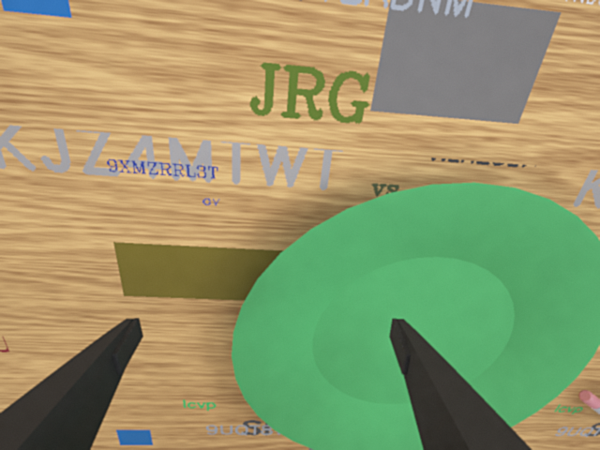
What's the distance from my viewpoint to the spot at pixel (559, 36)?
About 12.4 cm from the camera.
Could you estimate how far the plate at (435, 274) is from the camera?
I'd say 16.7 cm.
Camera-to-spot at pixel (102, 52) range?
Approximately 11.9 cm.
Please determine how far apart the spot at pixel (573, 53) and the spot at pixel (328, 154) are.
Approximately 9.6 cm.
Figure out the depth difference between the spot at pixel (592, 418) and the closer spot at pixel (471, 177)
Something like 9.2 cm.
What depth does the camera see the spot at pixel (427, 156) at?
About 14.3 cm.
